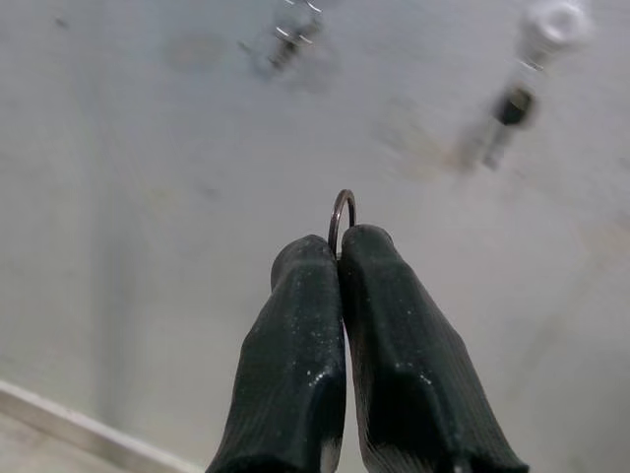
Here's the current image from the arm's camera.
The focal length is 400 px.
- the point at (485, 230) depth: 42.5 centimetres
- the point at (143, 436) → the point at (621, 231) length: 87.6 centimetres
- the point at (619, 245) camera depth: 39.7 centimetres
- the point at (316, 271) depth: 7.5 centimetres
